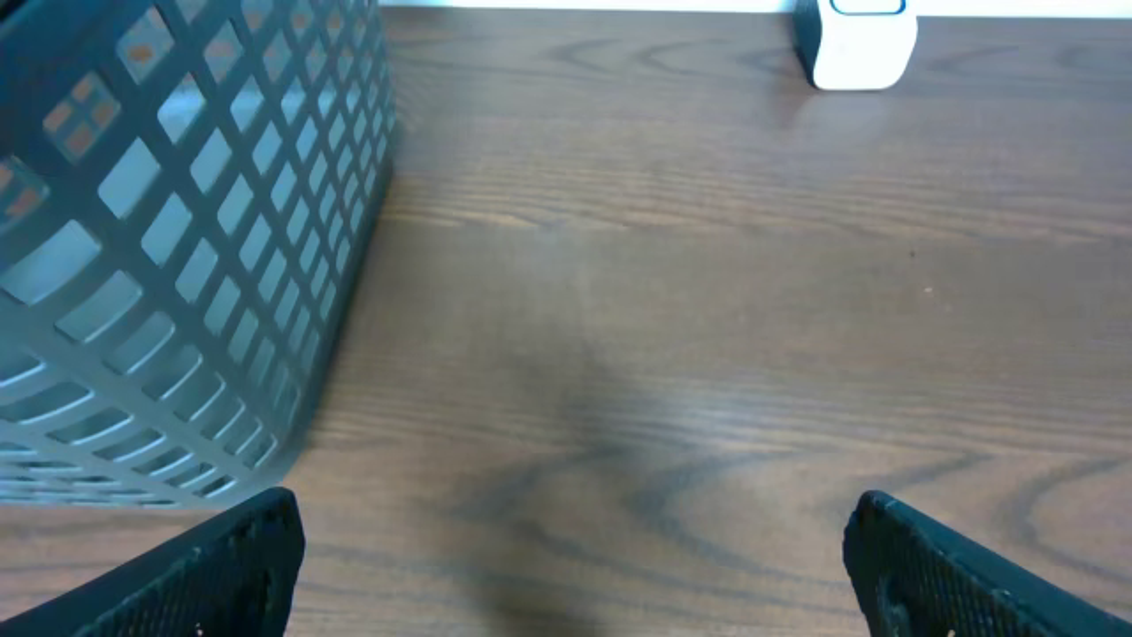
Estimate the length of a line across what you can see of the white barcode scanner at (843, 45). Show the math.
Actual size ≈ 10.3 cm
Endpoints: (798, 45), (913, 45)
Apparent size = 913 − 798 = 115 px
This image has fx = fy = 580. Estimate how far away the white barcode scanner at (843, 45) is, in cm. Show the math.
Depth = focal length × actual size / apparent size = 580 × 10.3 / 115 = 51.9 cm
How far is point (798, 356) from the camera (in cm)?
38.6
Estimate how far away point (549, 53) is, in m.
0.593
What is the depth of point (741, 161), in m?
0.497
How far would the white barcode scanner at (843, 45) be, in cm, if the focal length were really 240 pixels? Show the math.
Depth = focal length × actual size / apparent size = 240 × 10.3 / 115 = 21.5 cm
